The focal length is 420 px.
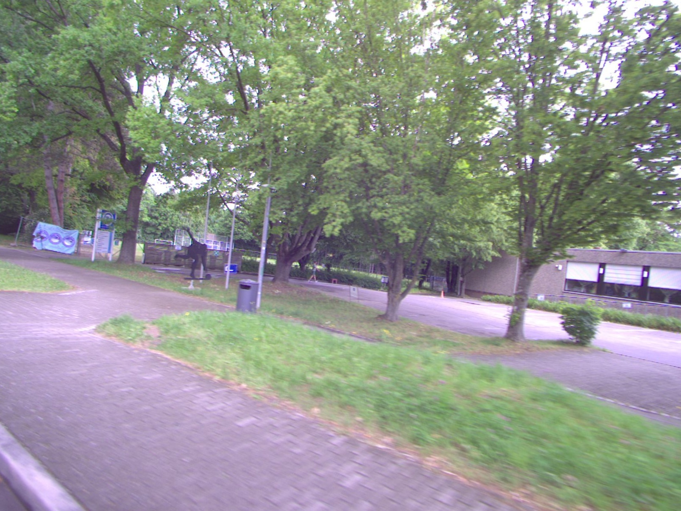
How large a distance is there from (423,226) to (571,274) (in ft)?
74.9

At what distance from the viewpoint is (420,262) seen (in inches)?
585

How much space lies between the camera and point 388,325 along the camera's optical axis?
13821mm

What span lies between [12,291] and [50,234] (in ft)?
76.0

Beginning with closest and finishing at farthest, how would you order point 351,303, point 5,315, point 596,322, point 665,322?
point 5,315, point 596,322, point 351,303, point 665,322

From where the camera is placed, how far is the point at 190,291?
15.6 m

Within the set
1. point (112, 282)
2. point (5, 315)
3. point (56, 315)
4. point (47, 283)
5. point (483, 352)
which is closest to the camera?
point (5, 315)

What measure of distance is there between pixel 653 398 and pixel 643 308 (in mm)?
21543

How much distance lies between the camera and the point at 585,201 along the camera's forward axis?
36.6 feet

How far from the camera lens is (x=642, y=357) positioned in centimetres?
1411

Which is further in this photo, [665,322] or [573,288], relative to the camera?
[573,288]

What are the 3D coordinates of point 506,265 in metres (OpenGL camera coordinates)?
(13.69, -0.80, -34.60)

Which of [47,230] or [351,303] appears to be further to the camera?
[47,230]

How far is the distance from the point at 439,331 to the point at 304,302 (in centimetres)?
612

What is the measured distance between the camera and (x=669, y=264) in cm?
2503

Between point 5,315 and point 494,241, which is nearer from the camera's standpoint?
point 5,315

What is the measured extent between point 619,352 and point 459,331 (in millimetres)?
5489

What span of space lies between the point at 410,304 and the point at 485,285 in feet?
50.0

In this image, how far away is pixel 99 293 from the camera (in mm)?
12424

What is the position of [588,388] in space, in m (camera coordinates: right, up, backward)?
(5.18, -2.68, -8.69)

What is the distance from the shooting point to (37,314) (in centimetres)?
759

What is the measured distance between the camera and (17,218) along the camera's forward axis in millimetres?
35357

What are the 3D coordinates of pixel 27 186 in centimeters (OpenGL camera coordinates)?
(-2178, 461, -2944)
